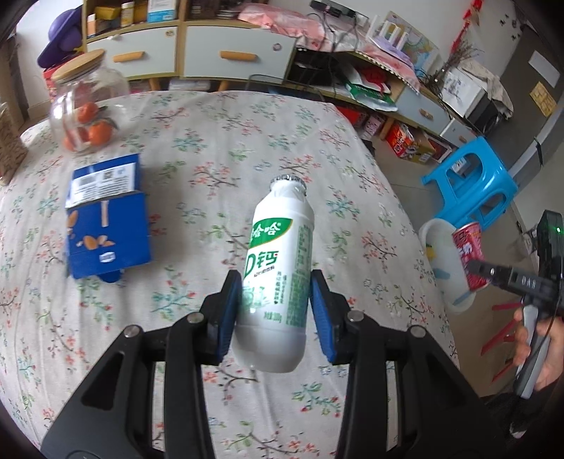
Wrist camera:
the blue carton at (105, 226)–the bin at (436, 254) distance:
22.6 inches
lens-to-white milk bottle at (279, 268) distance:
4.0 inches
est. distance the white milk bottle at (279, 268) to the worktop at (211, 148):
8.4 inches
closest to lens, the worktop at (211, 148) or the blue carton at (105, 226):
the blue carton
